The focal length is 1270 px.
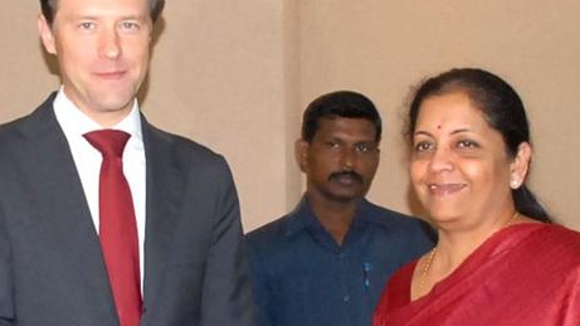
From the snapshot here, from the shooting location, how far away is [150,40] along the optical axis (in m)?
2.51

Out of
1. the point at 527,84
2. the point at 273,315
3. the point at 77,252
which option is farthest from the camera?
the point at 527,84

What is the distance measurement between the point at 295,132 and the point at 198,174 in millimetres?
1745

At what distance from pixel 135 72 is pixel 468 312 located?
79 centimetres

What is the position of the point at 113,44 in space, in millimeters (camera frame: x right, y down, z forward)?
(-330, -222, 2391)

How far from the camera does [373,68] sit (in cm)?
465

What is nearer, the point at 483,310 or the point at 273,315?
the point at 483,310

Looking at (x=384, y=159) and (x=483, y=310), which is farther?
(x=384, y=159)

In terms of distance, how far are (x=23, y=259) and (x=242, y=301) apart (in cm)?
47

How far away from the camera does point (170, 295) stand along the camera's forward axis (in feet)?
7.92

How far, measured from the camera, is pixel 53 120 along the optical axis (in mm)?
2464

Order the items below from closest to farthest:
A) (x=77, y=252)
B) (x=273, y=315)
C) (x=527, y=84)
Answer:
1. (x=77, y=252)
2. (x=273, y=315)
3. (x=527, y=84)

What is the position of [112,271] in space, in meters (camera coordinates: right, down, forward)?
(-0.33, 0.20, 2.38)

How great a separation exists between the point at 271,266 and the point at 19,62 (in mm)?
1052

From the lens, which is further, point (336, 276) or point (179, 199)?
point (336, 276)

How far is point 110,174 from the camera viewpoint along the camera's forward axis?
2.43m

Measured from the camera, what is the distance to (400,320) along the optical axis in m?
2.59

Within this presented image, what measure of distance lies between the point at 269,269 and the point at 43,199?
151 centimetres

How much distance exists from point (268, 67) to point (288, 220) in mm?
529

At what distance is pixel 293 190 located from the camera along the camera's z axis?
13.9 feet

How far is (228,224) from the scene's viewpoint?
2.58m

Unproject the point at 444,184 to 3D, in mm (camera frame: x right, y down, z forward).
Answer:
(311, 43, 2553)

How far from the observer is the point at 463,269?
2.54 metres
